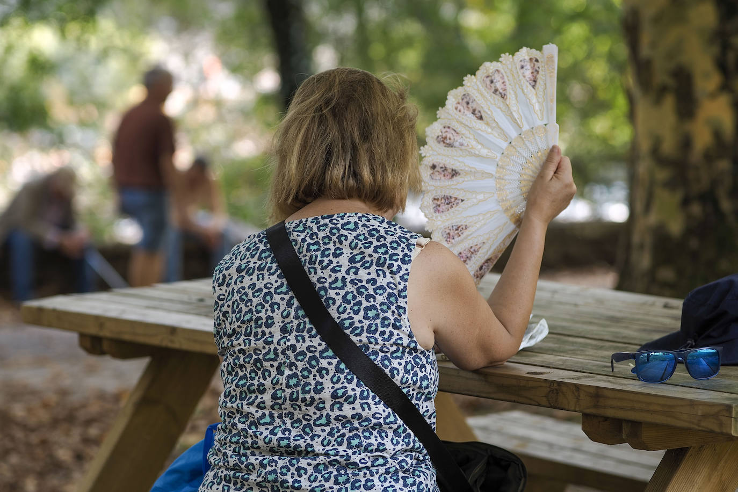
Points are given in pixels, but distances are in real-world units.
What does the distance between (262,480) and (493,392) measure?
601 mm

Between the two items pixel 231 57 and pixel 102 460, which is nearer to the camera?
pixel 102 460

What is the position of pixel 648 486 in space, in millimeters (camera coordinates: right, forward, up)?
(550, 3053, -473)

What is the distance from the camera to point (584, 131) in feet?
68.1

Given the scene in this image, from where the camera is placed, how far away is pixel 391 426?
2.75m

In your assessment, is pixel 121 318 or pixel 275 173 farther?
pixel 121 318

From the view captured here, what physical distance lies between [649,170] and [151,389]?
4280mm

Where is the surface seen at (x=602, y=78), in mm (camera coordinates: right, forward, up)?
(2900, 19219, 2074)

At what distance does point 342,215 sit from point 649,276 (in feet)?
19.0

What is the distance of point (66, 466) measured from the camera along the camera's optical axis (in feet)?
24.2

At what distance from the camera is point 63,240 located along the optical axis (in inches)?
590

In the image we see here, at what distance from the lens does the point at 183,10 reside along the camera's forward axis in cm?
2491

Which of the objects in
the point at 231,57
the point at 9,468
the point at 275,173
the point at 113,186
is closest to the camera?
the point at 275,173

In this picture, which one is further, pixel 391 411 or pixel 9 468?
pixel 9 468

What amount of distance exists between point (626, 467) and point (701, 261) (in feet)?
9.96

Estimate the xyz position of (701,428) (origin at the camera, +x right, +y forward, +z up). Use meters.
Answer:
(0.55, 2.54, -0.30)

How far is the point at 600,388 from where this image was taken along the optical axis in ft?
9.13

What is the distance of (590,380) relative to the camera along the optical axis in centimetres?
290

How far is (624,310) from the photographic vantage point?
457cm

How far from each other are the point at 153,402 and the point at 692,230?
406cm

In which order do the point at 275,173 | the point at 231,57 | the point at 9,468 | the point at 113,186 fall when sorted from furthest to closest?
the point at 231,57 > the point at 113,186 > the point at 9,468 > the point at 275,173

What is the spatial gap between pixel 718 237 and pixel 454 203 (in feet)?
15.5

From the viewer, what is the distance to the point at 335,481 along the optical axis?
266cm
